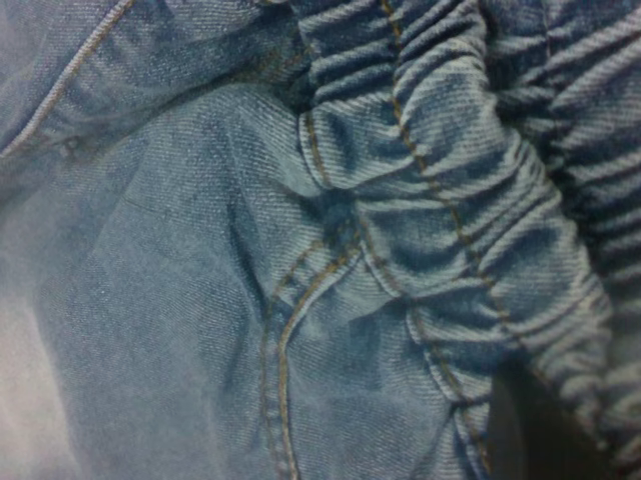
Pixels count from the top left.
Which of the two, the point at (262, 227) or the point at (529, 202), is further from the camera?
the point at (262, 227)

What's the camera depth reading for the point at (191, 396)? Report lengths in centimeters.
around 20.2 centimeters

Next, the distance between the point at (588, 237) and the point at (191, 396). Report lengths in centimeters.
around 14.0 centimeters

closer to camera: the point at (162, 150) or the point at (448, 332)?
the point at (448, 332)

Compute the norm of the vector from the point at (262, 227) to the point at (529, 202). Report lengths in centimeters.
around 6.7 centimeters

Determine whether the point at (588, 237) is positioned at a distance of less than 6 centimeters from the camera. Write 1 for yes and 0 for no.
0

